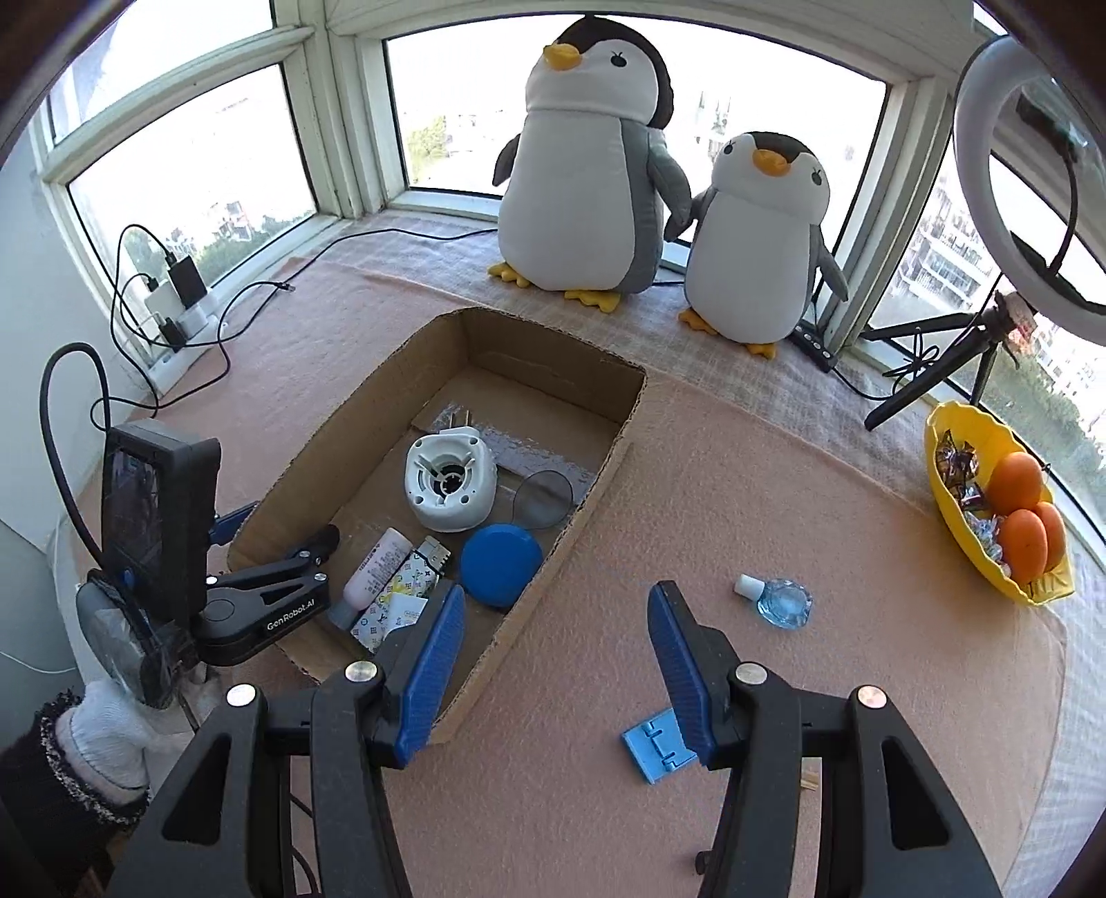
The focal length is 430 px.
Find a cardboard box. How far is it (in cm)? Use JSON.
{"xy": [547, 397], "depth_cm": 33.2}
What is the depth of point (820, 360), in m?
0.369
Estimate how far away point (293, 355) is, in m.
0.378
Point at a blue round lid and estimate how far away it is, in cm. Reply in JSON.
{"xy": [501, 556], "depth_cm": 24.2}
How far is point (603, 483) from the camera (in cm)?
25.2
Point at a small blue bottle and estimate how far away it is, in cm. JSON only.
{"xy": [785, 603], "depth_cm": 23.7}
